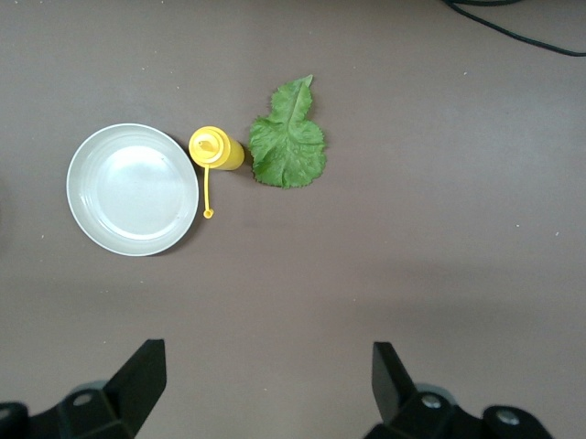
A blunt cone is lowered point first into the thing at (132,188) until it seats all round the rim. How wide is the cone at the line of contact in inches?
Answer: 7
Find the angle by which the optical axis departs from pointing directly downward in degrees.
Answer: 7
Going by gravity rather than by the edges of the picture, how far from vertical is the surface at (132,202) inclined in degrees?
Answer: 89
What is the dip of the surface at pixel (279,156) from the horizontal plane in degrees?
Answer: 6
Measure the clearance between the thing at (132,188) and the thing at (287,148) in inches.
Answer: 3
